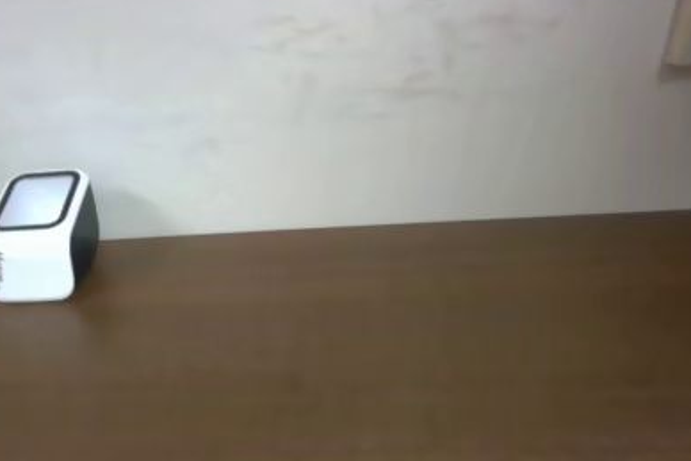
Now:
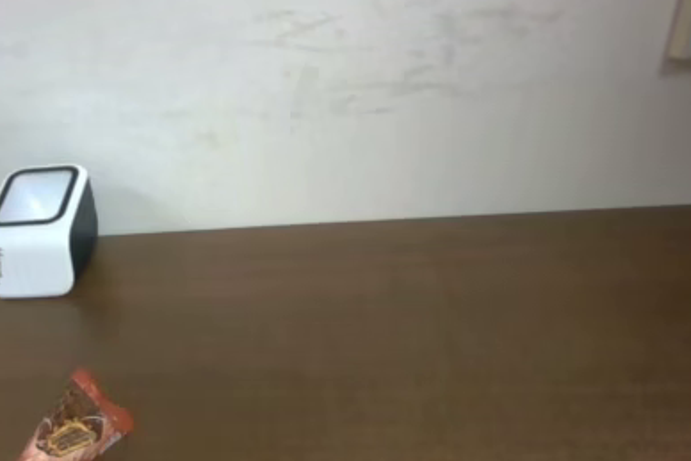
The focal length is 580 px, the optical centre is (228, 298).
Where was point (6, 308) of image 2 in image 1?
[7, 314]
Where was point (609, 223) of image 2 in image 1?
[608, 228]
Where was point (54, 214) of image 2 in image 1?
[55, 218]
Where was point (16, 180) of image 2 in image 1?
[18, 185]
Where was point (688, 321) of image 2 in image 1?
[687, 326]
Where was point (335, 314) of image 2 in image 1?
[335, 318]
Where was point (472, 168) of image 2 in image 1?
[472, 173]
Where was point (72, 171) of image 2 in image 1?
[73, 176]
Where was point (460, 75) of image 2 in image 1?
[459, 81]
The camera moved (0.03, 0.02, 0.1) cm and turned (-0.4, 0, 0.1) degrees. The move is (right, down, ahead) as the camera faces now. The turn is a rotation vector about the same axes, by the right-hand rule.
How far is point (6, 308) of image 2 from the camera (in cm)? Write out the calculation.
In image 1: (7, 314)
Lens distortion: small
Without the rotation = (7, 314) rotated by (0.4, 0, -0.1) degrees = (7, 310)
Parallax in y = 310 - 308 = 2 px, too small to triangulate
Estimated depth ~ 52.5 cm
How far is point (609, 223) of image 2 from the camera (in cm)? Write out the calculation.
In image 1: (608, 228)
Lens distortion: small
Without the rotation = (608, 228) rotated by (0.4, 0, -0.1) degrees = (608, 223)
Parallax in x = 608 - 609 = -1 px, too small to triangulate
Estimated depth ~ 55.3 cm
